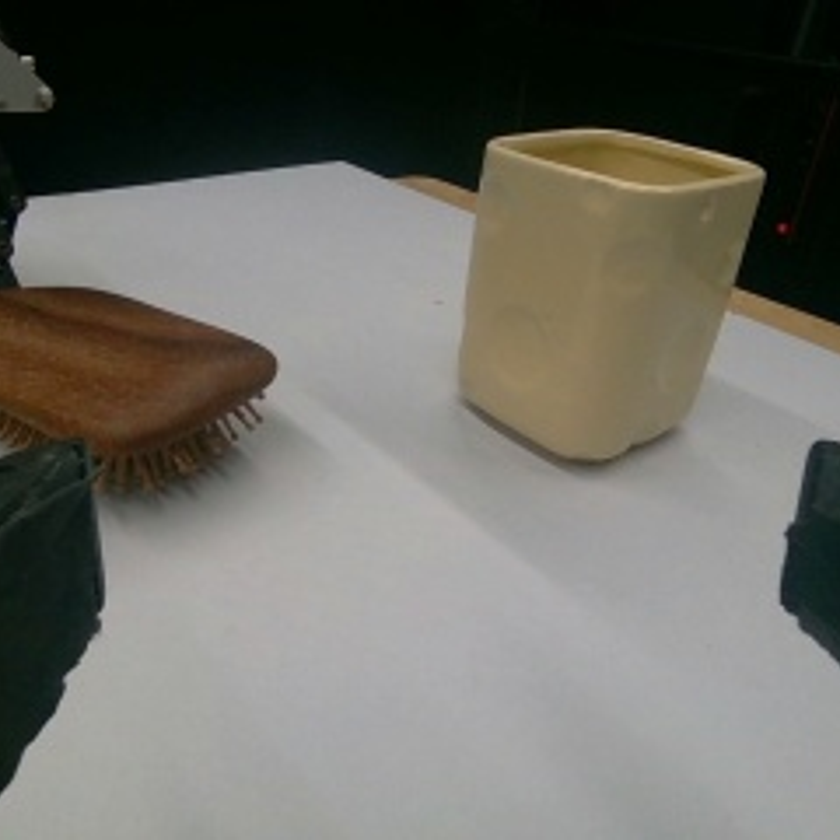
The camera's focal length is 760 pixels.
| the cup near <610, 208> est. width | 4 inches. |
